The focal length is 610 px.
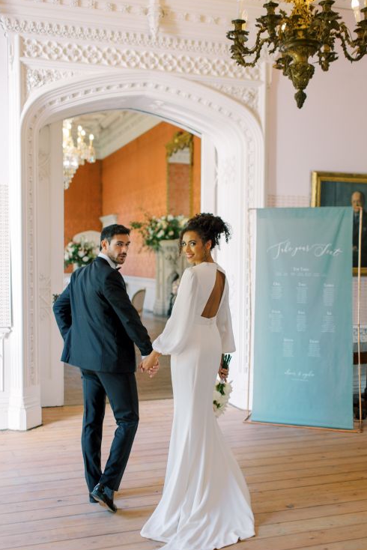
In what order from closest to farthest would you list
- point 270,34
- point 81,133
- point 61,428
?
point 270,34 < point 61,428 < point 81,133

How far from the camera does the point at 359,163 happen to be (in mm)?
7183

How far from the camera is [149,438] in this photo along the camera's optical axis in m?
5.78

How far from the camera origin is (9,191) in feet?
20.0

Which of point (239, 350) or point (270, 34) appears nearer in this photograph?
point (270, 34)

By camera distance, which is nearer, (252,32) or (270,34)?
(270,34)

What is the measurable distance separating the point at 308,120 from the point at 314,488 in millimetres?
4211

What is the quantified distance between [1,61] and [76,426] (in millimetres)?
3713

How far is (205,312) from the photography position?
3709 mm

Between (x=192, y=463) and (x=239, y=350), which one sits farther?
(x=239, y=350)

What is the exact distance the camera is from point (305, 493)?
14.5 feet

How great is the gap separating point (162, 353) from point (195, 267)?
546 millimetres

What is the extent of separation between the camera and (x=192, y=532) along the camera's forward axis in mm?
3514

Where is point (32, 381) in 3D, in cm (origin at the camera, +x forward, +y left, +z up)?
(622, 153, -108)

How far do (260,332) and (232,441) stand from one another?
1.19 meters

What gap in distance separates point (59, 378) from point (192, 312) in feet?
12.3

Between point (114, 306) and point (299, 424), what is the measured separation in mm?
3115

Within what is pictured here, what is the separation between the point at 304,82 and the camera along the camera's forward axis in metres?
3.55

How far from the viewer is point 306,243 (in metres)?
6.14

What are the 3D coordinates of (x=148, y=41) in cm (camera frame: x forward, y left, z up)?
(645, 37, 248)

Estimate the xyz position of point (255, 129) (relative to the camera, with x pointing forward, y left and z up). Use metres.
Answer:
(6.84, -0.81, 1.64)

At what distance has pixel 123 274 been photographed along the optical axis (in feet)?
63.9

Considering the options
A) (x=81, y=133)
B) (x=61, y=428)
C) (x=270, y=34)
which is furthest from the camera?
(x=81, y=133)
